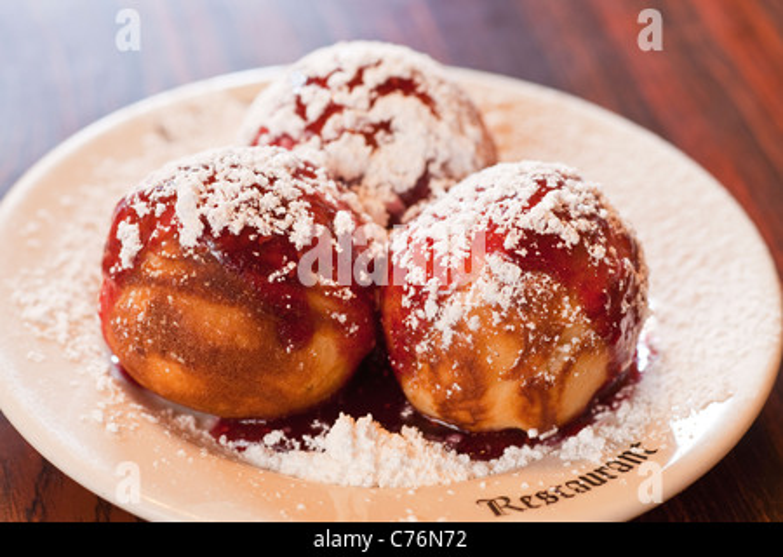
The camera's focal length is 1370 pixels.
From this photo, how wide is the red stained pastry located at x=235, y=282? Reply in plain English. The red stained pastry located at x=235, y=282 is approximately 0.058 metres in width.
